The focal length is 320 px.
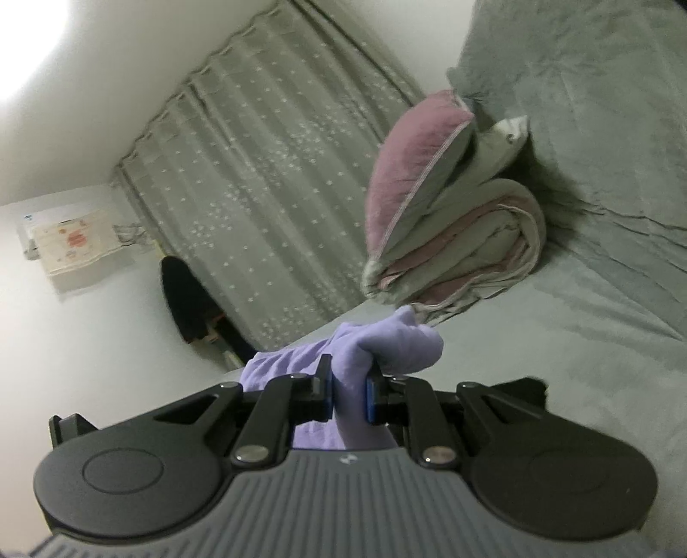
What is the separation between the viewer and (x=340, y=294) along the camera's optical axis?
2.244 m

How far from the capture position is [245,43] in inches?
70.35

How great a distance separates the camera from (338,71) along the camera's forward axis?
1.792m

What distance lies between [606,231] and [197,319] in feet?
8.322

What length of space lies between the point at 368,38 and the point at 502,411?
2343 mm

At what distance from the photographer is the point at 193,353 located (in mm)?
2378

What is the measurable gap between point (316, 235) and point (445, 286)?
1.546 metres

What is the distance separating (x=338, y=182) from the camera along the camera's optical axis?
2.071m

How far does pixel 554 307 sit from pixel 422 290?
1.147ft

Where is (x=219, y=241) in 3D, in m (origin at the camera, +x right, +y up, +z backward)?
(-0.997, 0.345, -2.340)

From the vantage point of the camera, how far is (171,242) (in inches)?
95.29

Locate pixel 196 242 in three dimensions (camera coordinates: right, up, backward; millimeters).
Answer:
(-1221, 352, -2376)

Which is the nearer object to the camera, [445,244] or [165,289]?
[445,244]

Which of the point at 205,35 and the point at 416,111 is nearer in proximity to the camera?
the point at 416,111

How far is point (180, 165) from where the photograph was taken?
218.5 cm

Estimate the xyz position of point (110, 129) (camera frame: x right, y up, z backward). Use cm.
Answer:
(-189.8, 125.3, -180.9)

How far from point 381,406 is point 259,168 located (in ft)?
7.427

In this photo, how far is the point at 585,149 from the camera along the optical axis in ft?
1.402

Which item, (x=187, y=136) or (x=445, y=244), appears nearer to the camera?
(x=445, y=244)

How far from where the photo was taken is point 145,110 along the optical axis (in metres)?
1.956

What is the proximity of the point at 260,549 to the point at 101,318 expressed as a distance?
2470mm

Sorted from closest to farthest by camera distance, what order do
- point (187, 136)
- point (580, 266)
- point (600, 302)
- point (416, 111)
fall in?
point (600, 302), point (580, 266), point (416, 111), point (187, 136)

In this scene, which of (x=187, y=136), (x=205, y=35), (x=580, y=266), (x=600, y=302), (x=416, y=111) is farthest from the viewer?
(x=187, y=136)
